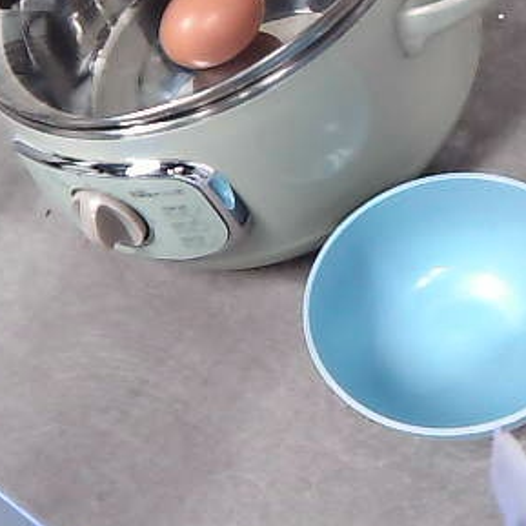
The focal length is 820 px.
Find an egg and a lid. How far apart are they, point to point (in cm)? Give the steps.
Egg: pixel (212, 20), depth ≈ 41.8 cm
Lid: pixel (80, 35), depth ≈ 46.0 cm
Difference in the image plane ≈ 7.4 cm
Depth difference = 46.0 - 41.8 = 4.2 cm
Total distance = √(difference in the image plane² + depth difference²) = √(7.4² + 4.2²) = 8.5 cm
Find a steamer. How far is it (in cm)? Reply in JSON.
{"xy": [319, 148], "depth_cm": 34.9}
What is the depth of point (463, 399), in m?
0.35
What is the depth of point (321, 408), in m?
0.39
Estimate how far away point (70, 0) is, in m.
0.45
